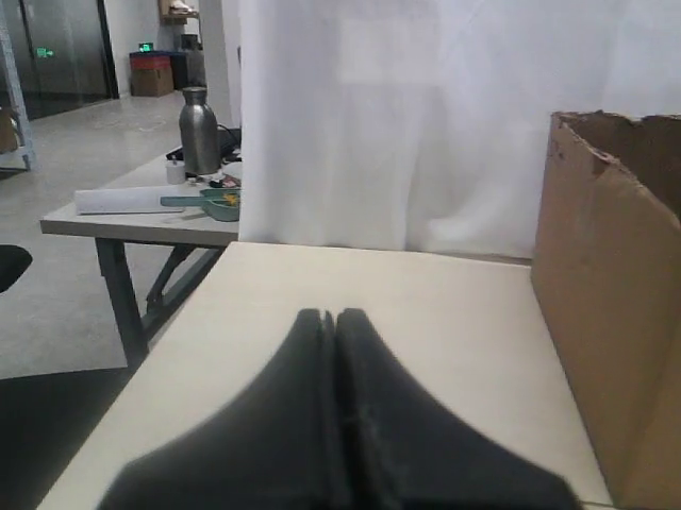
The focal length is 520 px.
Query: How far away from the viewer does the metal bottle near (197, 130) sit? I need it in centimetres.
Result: About 94.4 centimetres
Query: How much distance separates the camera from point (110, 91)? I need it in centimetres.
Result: About 481.9 centimetres
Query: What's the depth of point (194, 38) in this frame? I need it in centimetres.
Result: About 530.0 centimetres
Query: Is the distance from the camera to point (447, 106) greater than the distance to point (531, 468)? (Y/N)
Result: Y
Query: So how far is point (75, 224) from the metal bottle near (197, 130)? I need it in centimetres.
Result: About 28.8 centimetres
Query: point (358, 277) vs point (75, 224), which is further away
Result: Point (75, 224)
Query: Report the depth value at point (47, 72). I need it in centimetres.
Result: About 431.2 centimetres
